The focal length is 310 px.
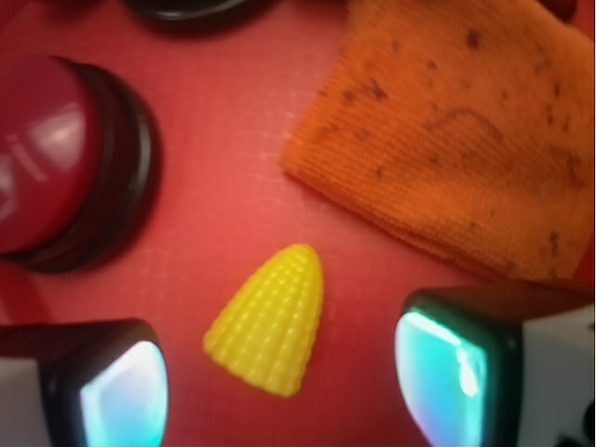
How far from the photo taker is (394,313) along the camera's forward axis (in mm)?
103

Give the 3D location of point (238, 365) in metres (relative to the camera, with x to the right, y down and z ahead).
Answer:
(-0.011, 0.036, 0.079)

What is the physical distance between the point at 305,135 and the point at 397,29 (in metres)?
0.037

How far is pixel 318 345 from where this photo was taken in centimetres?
10.6

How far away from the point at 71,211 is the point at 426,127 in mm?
108

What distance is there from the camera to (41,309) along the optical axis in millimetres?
119

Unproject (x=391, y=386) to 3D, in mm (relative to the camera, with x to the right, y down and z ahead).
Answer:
(37, 53, 101)

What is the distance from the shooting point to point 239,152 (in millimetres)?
115

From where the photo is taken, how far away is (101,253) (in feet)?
0.355

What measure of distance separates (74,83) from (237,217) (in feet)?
0.226

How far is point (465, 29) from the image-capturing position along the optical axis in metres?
0.077

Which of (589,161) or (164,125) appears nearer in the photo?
(589,161)

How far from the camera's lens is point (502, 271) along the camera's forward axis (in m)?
0.086

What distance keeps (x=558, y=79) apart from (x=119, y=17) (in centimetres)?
17.0

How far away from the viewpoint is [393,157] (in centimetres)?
8.3

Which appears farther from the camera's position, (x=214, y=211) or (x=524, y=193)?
(x=214, y=211)

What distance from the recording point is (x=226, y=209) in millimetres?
114

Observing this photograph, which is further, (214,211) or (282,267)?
(214,211)

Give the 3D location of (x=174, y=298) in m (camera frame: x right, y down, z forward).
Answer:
(-0.041, 0.026, 0.114)

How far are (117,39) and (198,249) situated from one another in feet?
0.334
